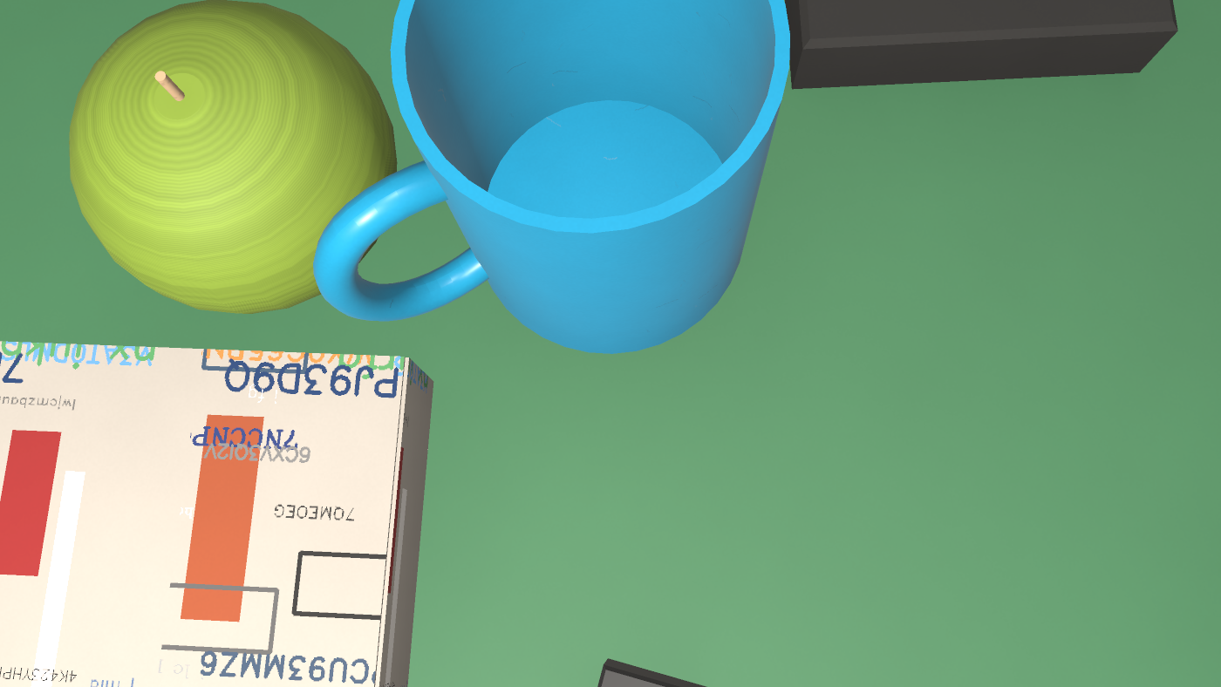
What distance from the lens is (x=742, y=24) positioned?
0.807ft

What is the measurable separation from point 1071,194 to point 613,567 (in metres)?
0.17

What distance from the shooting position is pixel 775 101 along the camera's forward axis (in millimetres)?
215

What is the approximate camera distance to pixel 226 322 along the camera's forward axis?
1.058 ft

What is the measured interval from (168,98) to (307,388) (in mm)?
79

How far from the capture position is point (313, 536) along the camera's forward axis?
0.896 feet

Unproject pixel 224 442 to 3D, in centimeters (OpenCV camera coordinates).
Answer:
(-10.0, 2.6, 28.0)

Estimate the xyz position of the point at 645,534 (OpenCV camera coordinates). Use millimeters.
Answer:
(10, 54, 303)

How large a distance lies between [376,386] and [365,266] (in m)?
0.06

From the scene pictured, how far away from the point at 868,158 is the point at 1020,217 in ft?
0.16

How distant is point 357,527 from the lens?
10.76 inches

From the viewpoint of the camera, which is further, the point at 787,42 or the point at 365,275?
the point at 365,275

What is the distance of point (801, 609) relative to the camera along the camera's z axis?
0.30m

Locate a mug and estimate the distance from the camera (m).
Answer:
[575, 151], 0.326 m

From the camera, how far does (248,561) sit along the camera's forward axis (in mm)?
272

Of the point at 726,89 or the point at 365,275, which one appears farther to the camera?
the point at 365,275

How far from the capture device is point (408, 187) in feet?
0.75

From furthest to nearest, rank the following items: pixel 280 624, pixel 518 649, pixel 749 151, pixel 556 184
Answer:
1. pixel 556 184
2. pixel 518 649
3. pixel 280 624
4. pixel 749 151
